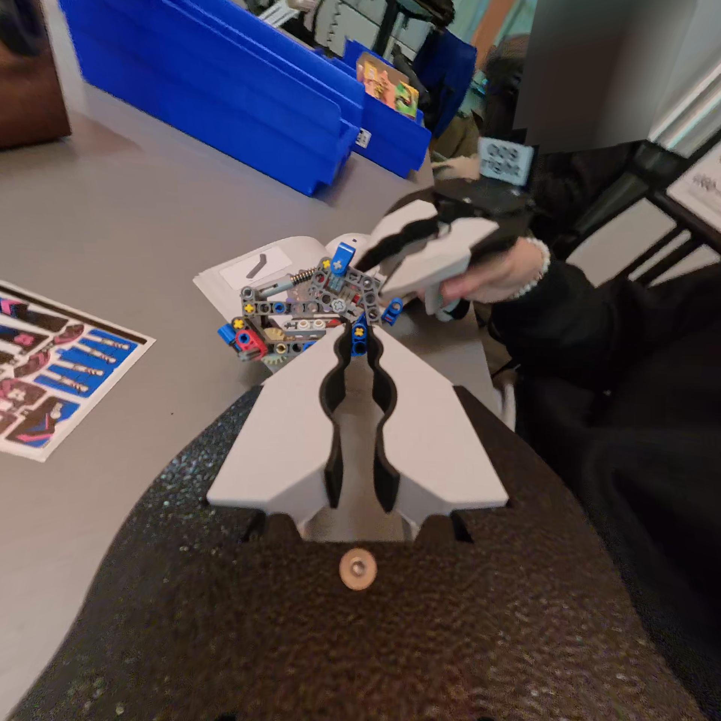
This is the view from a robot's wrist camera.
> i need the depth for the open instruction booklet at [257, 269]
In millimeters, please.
The depth is 242 millimeters.
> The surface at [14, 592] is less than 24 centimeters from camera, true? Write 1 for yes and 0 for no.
1
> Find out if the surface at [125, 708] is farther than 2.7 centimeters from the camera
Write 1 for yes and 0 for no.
1
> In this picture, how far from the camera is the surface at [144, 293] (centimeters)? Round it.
The depth is 20 centimeters.
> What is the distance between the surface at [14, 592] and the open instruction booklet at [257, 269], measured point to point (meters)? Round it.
Best guess: 0.21 meters.
